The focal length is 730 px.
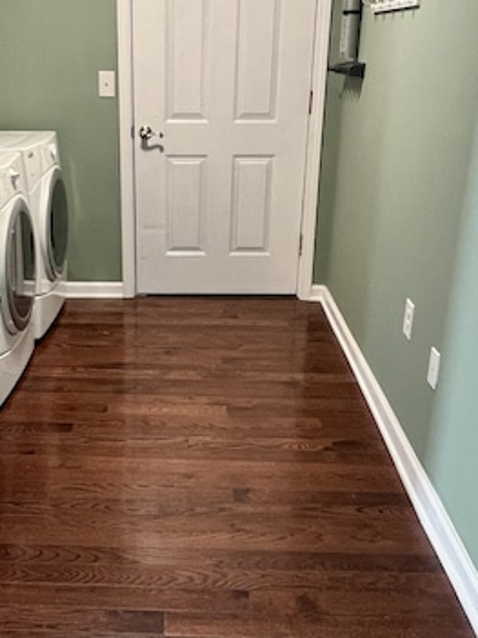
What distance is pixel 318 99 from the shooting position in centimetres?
366

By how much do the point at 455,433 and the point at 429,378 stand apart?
0.26m

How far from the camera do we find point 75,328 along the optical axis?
138 inches

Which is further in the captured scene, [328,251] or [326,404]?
[328,251]

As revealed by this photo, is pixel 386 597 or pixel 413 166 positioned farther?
pixel 413 166

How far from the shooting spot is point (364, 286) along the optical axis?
3.09 metres

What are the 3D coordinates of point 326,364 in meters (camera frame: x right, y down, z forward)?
(0.36, 0.20, 3.21)

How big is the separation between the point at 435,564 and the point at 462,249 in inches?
32.6

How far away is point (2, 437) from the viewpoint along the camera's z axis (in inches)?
98.9

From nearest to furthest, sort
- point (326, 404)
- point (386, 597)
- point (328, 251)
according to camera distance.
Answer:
point (386, 597), point (326, 404), point (328, 251)

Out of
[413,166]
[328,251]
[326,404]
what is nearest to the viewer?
[413,166]

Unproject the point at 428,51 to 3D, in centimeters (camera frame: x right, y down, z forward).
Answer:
(56, -80, 232)

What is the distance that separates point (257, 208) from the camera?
383 cm

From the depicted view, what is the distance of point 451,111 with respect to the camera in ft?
6.88

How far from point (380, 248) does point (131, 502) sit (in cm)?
135

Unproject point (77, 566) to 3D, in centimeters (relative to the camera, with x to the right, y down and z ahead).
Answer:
(-43, 65, 189)

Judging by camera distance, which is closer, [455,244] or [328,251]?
[455,244]

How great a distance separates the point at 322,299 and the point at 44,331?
4.81 ft

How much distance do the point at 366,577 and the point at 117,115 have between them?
2.55m

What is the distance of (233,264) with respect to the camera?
12.8 feet

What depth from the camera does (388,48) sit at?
2806 mm

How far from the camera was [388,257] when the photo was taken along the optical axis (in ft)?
8.97

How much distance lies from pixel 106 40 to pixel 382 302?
6.13 ft
